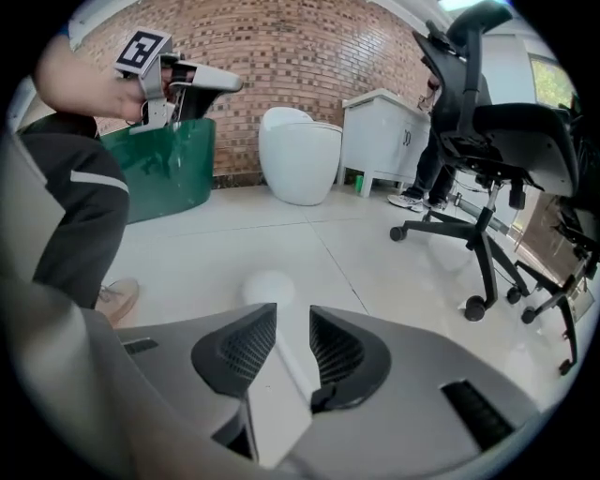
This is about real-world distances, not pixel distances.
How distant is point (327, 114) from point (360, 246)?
1249 millimetres

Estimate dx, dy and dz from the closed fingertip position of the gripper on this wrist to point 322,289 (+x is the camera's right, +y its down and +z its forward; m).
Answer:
(0.067, 0.074, 0.206)

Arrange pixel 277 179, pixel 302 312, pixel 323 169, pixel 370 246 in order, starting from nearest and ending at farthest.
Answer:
pixel 302 312, pixel 370 246, pixel 323 169, pixel 277 179

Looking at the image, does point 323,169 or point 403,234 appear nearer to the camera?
point 403,234

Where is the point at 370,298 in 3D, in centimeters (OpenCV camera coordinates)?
(16.9, 14.7, 28.6)

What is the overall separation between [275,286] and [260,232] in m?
0.27

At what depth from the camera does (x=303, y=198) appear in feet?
2.50

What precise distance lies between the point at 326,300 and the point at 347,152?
131.8cm

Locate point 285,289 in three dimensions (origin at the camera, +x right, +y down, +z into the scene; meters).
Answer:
(-0.026, 0.124, 0.307)

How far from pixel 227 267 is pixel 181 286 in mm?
131

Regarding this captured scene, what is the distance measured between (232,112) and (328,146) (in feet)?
3.00

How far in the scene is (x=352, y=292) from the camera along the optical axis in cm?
30.5

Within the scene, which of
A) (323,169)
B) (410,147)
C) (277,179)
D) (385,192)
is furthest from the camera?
(385,192)

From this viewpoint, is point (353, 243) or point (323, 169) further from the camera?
point (323, 169)

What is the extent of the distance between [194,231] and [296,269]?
1.536ft

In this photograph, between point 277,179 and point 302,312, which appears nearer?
point 302,312

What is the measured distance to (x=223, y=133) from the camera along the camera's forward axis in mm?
934

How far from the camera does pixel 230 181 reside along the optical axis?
1147 mm

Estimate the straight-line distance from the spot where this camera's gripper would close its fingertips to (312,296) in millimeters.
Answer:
209

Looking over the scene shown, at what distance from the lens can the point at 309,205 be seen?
0.80 m

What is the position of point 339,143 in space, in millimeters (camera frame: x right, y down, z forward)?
(219, -463, 631)

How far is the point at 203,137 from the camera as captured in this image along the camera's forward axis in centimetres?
63.4

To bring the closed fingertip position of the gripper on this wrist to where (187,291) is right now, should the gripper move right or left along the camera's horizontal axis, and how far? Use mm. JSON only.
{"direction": "left", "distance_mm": 256}

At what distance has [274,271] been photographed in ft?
1.17

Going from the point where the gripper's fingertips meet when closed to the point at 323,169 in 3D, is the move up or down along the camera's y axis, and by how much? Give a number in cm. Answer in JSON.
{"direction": "up", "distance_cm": 37.8}

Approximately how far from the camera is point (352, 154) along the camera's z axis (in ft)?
3.57

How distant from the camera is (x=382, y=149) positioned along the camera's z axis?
850 millimetres
